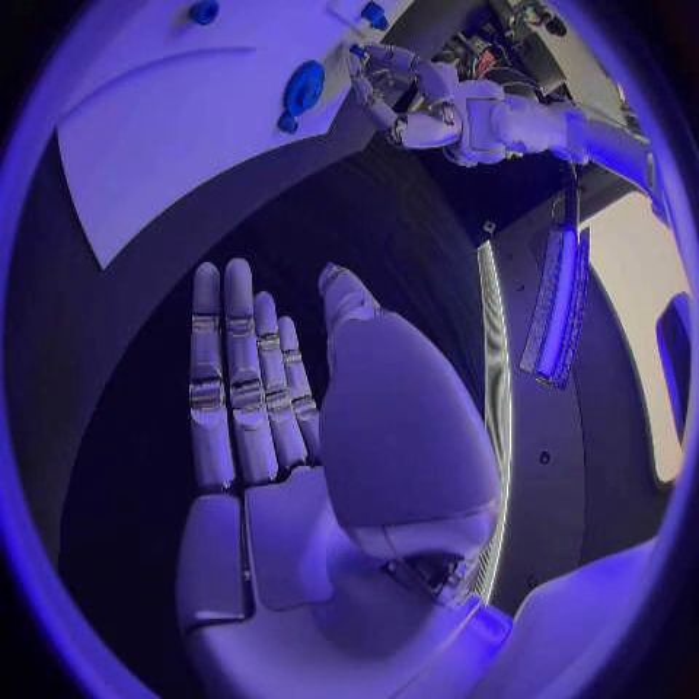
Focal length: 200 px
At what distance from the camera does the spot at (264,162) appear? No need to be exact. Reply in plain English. Its depth is about 22 cm.
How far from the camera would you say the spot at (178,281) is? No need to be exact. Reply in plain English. The camera is 20 cm from the spot at (178,281).
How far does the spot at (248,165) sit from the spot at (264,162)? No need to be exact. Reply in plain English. Around 4 cm.
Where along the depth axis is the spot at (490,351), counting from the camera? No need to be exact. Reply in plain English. 180 cm, roughly.
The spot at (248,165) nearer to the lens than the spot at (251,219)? Yes
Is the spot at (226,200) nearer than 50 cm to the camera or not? Yes
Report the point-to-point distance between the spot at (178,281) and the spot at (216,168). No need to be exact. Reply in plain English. Looks like 14 cm.
